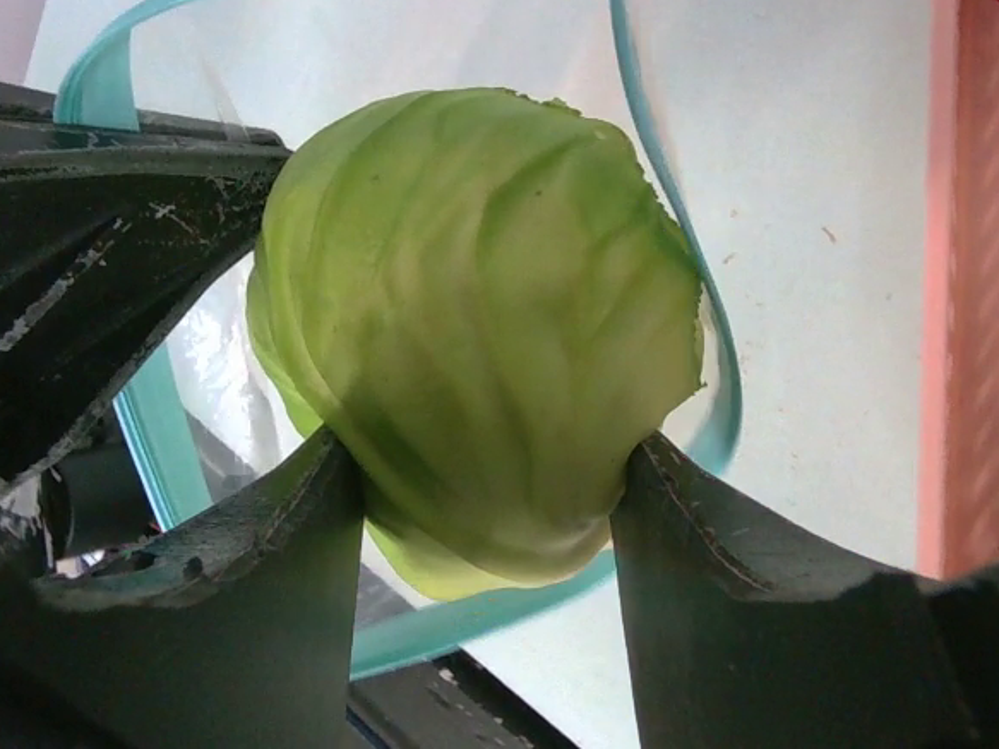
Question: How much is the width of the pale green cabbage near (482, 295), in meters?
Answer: Around 0.072 meters across.

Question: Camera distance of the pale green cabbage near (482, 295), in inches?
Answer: 4.1 inches.

